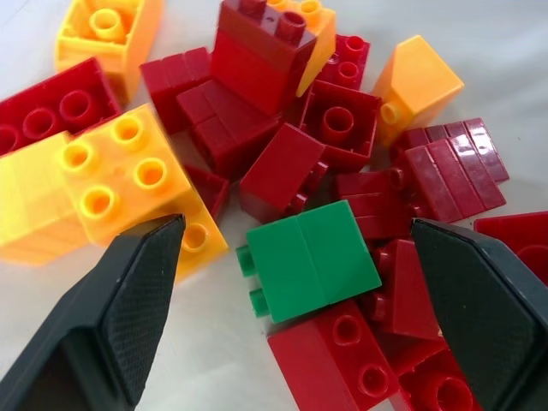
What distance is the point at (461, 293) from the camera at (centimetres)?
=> 7.6 centimetres from the camera.
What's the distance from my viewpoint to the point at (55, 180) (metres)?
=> Close to 0.106 metres.
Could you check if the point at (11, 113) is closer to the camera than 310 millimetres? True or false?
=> true
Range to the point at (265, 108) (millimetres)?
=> Estimated at 126 millimetres.
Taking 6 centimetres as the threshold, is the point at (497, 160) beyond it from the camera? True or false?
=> true
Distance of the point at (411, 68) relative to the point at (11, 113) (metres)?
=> Estimated: 0.155 metres.
